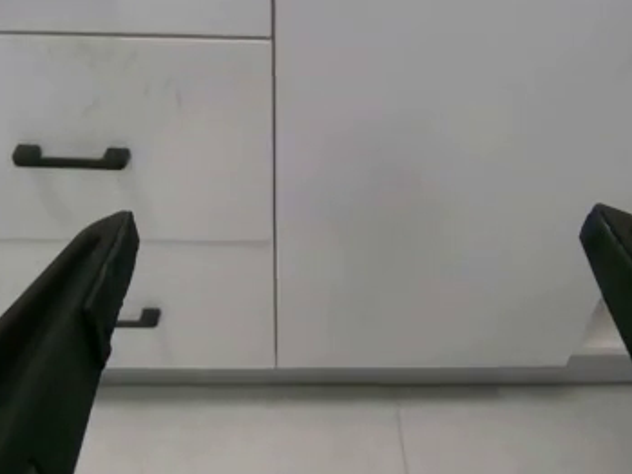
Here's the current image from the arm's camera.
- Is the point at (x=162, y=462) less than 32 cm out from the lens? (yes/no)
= No
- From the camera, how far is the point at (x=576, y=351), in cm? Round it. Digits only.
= 74
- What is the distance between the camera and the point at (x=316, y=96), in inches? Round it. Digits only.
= 21
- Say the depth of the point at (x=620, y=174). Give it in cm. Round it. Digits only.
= 57
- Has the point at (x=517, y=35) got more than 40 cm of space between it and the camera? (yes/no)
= Yes
